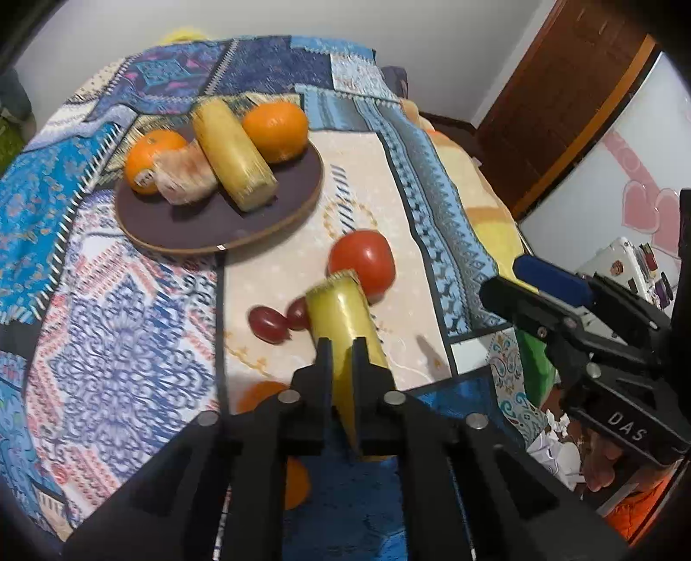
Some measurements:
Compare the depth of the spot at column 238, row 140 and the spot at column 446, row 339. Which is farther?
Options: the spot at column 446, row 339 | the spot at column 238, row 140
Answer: the spot at column 446, row 339
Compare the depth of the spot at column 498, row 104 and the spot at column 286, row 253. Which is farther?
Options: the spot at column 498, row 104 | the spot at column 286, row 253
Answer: the spot at column 498, row 104
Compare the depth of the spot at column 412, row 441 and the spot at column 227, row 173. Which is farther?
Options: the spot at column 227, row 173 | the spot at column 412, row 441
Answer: the spot at column 227, row 173
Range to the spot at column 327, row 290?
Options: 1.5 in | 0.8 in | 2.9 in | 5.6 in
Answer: 5.6 in
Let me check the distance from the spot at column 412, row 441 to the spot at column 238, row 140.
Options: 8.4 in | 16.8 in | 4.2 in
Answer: 8.4 in
